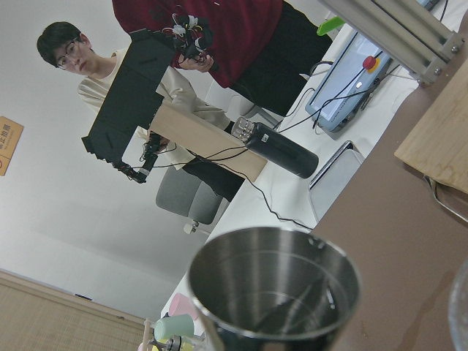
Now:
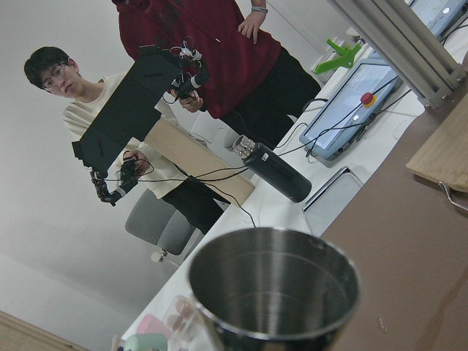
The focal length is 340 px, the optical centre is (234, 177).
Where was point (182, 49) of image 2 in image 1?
[174, 27]
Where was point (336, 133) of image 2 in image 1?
[339, 103]
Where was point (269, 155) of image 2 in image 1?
[269, 135]
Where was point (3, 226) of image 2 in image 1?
[46, 212]
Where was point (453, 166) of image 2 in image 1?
[439, 157]
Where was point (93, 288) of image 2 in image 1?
[136, 260]
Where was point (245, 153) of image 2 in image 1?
[245, 135]
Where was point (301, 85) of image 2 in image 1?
[311, 40]
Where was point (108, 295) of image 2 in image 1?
[150, 264]
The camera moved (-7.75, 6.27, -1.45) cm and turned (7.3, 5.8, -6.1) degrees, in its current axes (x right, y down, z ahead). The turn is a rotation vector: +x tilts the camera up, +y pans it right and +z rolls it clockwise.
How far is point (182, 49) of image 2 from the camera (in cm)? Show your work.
In image 1: (174, 27)
Lens distortion: small
Without the rotation = (174, 27) rotated by (-7.3, -5.8, 6.1) degrees = (155, 67)
Disparity in x = 155 - 182 = -27 px
Pixels from centre = 155 - 234 = -79 px
Depth = (focal length * move right - pixels from centre * move ahead) / disparity = (340 * (-7.75) - (-79) * (-1.45)) / (-27) = (-2635 - 114.55) / (-27) = -2749.55 / (-27) = 101.8 cm
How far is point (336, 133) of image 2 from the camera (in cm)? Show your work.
In image 1: (339, 103)
Lens distortion: small
Without the rotation = (339, 103) rotated by (-7.3, -5.8, 6.1) degrees = (306, 158)
Disparity in x = 306 - 336 = -30 px
Pixels from centre = 306 - 234 = 72 px
Depth = (focal length * move right - pixels from centre * move ahead) / disparity = (340 * (-7.75) - 72 * (-1.45)) / (-30) = (-2635 - (-104.4)) / (-30) = -2530.6 / (-30) = 84.4 cm
